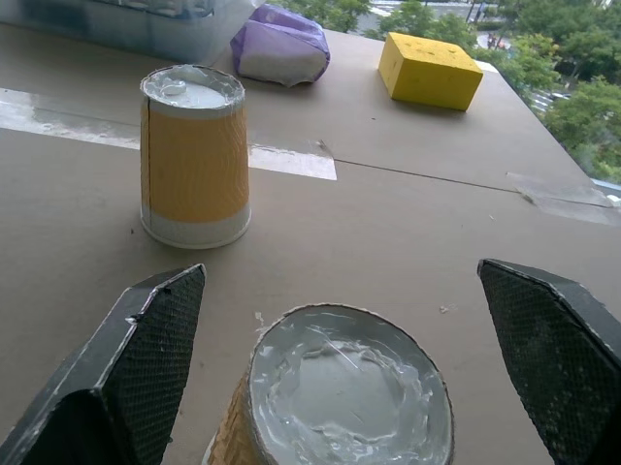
> Is the point at (145, 326) less than 5 centimeters from the camera? True or false?
false
> How far away from the viewer does the point at (183, 128) sit? [centimeters]
Around 18.8 centimeters.
> What's the as-the-crow-flies distance from the point at (145, 326) to the point at (373, 103)? [centimeters]
They're about 40.6 centimeters apart.
> Is the point at (477, 194) nearer the camera than the point at (130, 51) is? True or false?
true
> Check if the point at (281, 414) is closer to camera than the point at (64, 262). True or false?
true
> does the point at (373, 103) exceed 60 centimeters in distance from the camera
True or false?
false
